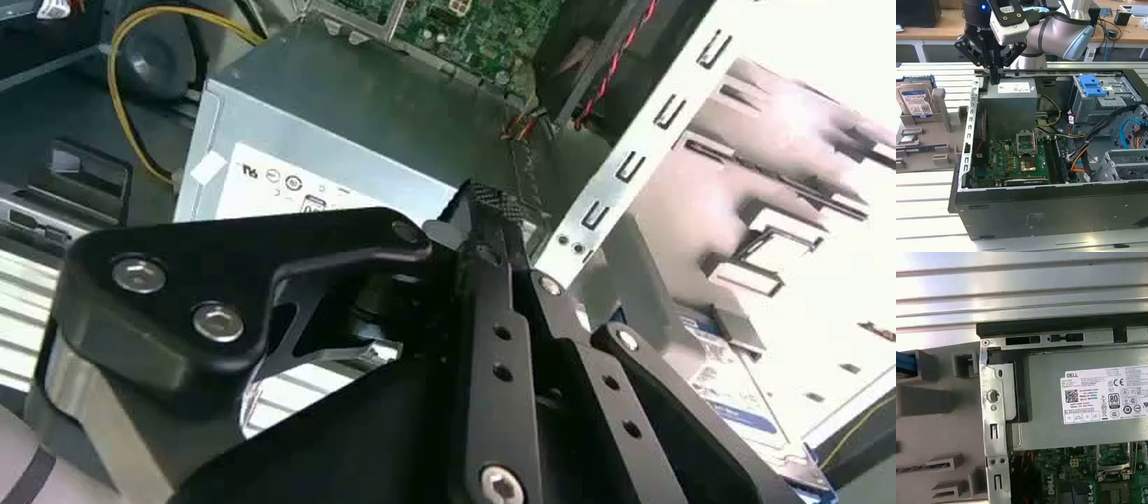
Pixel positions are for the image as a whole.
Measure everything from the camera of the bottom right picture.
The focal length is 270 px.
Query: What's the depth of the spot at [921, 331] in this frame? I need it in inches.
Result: 15.8 inches
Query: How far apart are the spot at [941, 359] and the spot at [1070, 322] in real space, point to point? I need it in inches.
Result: 9.0 inches
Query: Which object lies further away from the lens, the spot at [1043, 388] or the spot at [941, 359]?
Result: The spot at [941, 359]
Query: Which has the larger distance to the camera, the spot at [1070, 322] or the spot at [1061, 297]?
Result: The spot at [1061, 297]
